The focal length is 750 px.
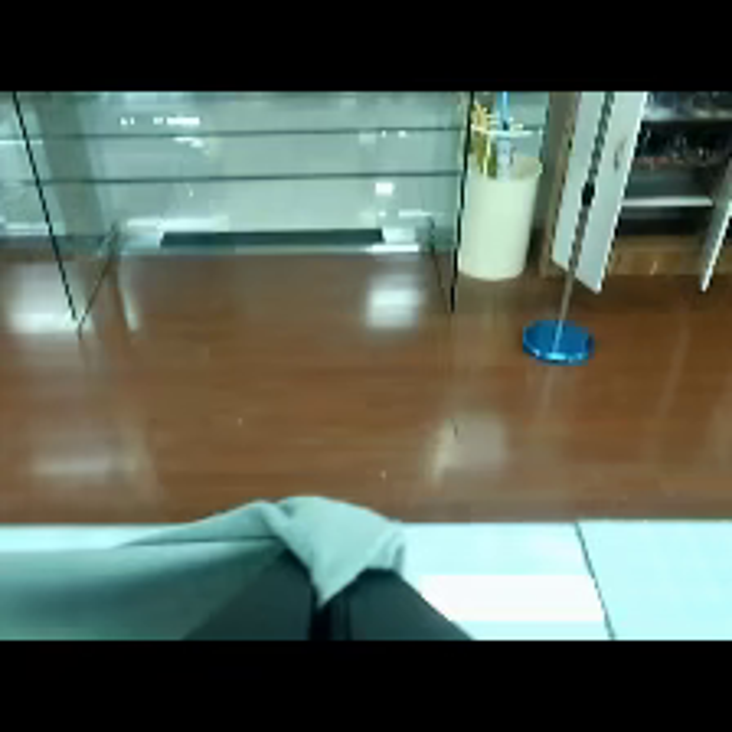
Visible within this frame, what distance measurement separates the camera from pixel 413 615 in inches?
5.54
